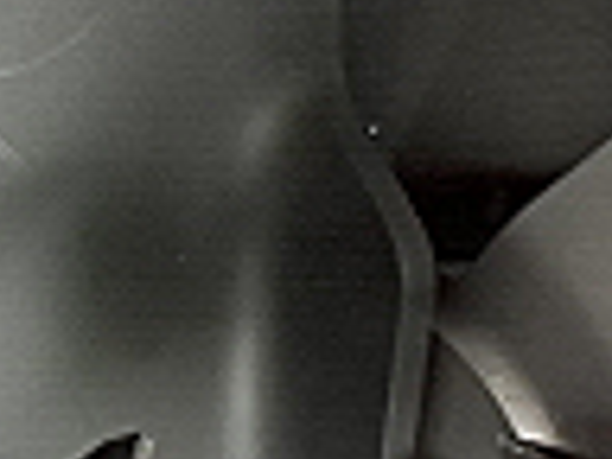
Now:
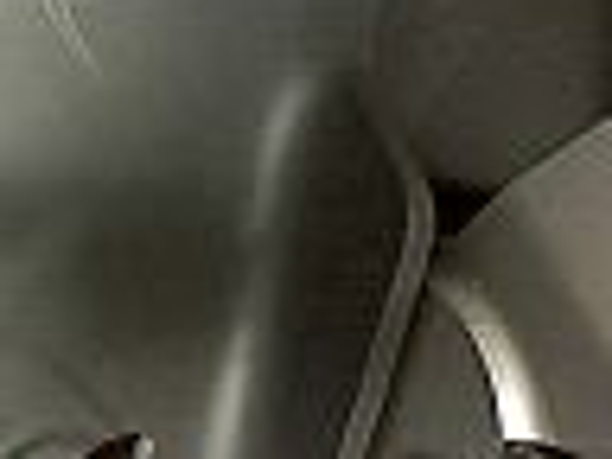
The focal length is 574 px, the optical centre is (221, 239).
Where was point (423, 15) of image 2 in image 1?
out of view
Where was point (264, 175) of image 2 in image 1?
[237, 235]
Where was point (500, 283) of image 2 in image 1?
[524, 338]
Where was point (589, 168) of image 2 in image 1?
out of view
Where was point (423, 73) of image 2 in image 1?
[412, 62]
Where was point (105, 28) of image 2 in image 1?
[21, 118]
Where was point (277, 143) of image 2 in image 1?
[245, 197]
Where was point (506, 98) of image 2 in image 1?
[517, 66]
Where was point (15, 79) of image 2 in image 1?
out of view
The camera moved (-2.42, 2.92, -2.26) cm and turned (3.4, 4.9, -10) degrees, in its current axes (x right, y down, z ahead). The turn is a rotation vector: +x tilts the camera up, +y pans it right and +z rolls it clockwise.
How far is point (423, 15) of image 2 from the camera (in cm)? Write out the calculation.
In image 1: out of view, so can't triangulate
Depth ≈ 23.6 cm
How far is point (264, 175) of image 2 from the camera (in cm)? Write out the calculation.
In image 1: (237, 235)
Lens distortion: small
Without the rotation = (237, 235) rotated by (-3.4, -4.9, 10) degrees = (186, 268)
Parallax in y = 268 - 175 = 93 px
Pixels from centre = 268 - 239 = 29 px
Depth = (focal length * move down - pixels from centre * move ahead) / parallax = (574 * 2.92 - 29 * (-2.26)) / 93 = (1676.08 - (-65.54)) / 93 = 1741.62 / 93 = 18.7 cm
